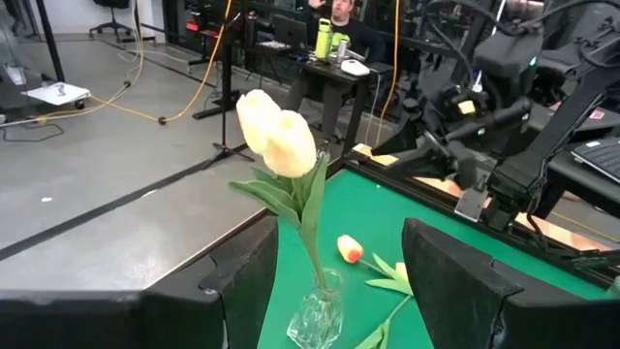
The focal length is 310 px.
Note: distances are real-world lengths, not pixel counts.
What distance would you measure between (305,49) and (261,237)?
245.1 cm

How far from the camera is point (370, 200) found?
0.70 metres

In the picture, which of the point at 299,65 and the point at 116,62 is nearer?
the point at 299,65

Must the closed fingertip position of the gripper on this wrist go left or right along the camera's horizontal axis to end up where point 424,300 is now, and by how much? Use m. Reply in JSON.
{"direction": "right", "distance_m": 0.022}

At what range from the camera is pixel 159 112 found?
288.3 cm

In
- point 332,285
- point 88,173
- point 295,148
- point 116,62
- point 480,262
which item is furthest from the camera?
point 116,62

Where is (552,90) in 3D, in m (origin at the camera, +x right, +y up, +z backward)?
(0.325, 0.118, -0.421)

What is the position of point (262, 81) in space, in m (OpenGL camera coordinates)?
(-0.634, 1.190, -3.898)

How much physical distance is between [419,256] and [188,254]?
5.504 ft

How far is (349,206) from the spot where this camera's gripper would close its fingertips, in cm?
56.7

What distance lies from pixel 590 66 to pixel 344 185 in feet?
1.53

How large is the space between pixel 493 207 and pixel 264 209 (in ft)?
1.58

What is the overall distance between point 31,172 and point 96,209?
1.908ft

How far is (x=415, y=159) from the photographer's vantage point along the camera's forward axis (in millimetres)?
406

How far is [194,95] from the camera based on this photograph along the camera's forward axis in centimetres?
336.3

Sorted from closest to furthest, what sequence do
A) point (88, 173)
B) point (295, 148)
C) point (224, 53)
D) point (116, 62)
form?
point (295, 148), point (88, 173), point (224, 53), point (116, 62)

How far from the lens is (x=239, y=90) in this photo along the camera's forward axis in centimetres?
348.7

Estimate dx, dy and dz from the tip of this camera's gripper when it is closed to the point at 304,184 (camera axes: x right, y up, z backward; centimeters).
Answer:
(-1.6, 1.4, -12.1)

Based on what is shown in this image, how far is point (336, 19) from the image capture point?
233.5 centimetres

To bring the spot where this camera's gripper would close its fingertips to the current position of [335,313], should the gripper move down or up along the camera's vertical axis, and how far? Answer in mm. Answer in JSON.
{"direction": "down", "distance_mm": 147}

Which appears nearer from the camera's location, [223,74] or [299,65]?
[299,65]

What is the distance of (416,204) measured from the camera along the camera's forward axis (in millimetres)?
717

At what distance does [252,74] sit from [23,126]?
2.39m

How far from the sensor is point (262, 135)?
20.3cm

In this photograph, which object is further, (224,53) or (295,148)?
(224,53)

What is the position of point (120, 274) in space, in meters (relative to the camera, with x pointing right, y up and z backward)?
(-0.881, -0.445, -1.424)

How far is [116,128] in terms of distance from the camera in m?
2.54
